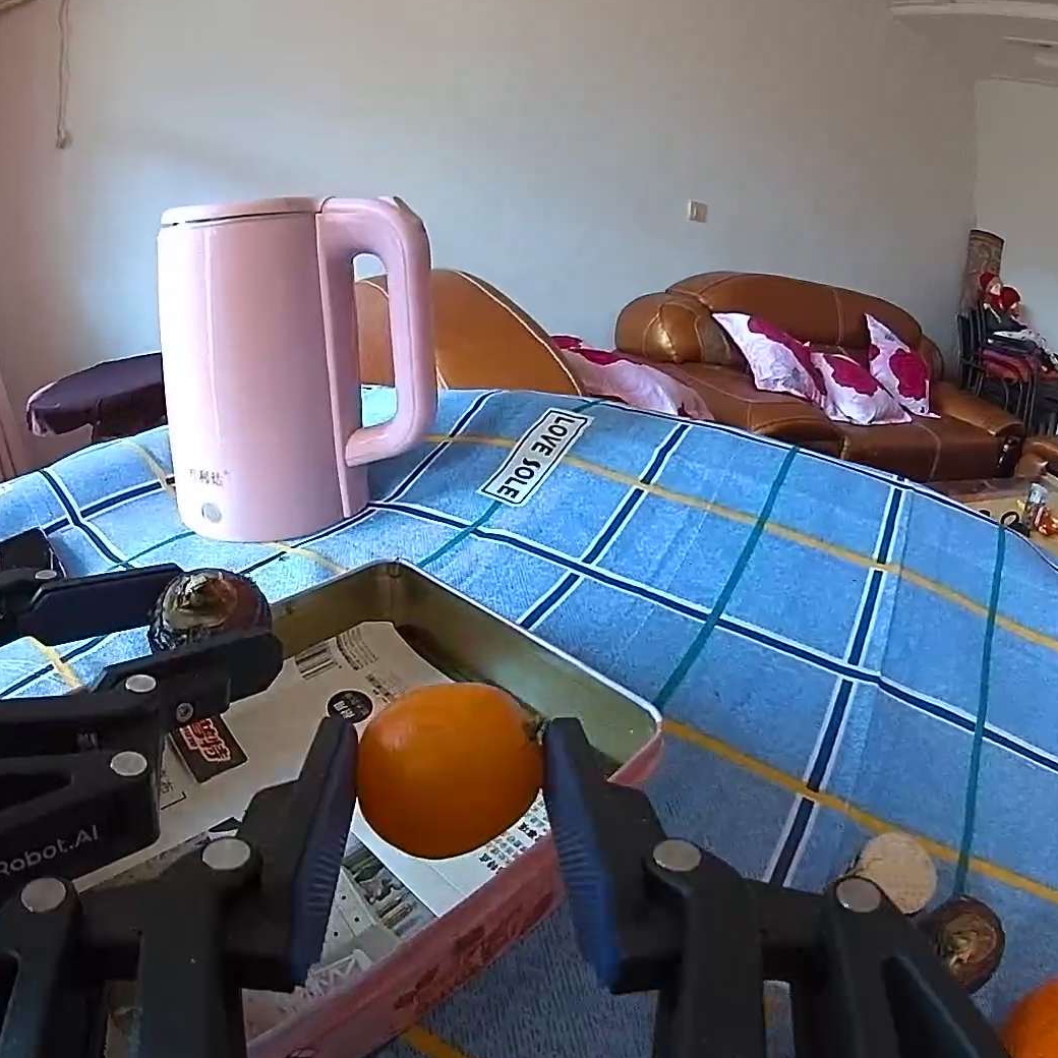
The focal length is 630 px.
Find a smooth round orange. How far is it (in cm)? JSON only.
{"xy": [451, 765], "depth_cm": 10.7}
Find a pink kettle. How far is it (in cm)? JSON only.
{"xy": [259, 320], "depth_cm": 33.0}
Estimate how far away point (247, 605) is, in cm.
17.0
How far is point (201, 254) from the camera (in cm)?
30.9
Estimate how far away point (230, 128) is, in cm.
166.4
